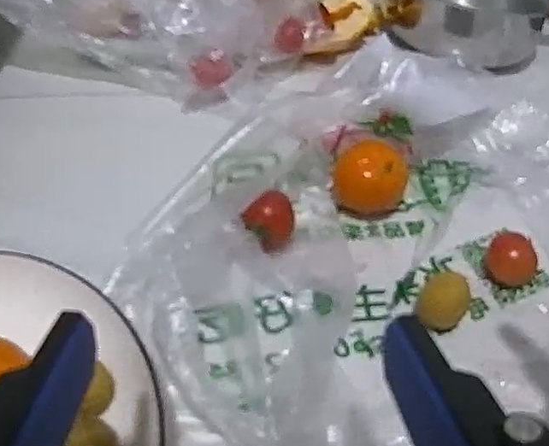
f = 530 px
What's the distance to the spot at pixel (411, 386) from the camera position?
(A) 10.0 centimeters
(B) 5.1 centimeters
(A)
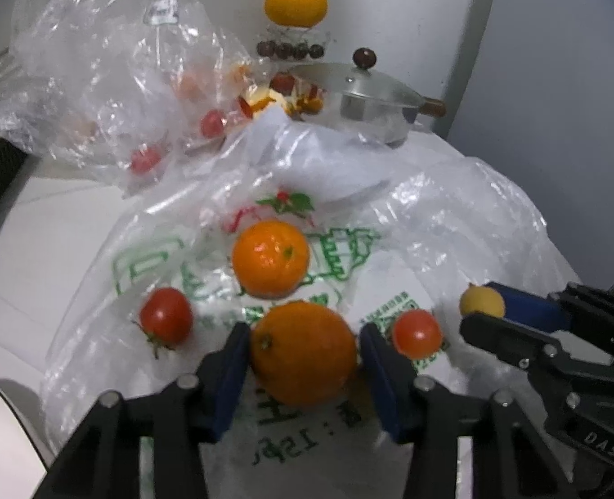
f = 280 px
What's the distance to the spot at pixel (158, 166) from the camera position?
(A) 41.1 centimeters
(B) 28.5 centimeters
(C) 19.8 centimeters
(C)
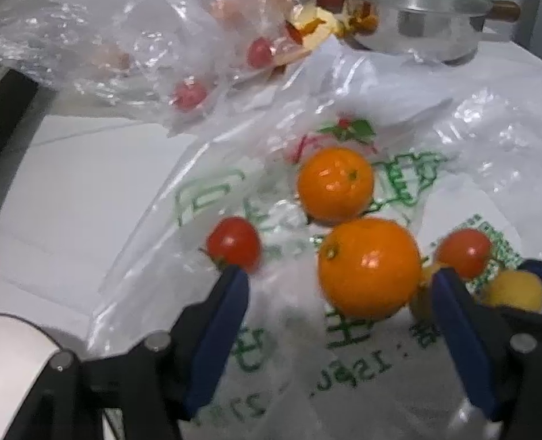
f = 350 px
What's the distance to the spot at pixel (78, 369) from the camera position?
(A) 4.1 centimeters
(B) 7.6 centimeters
(B)
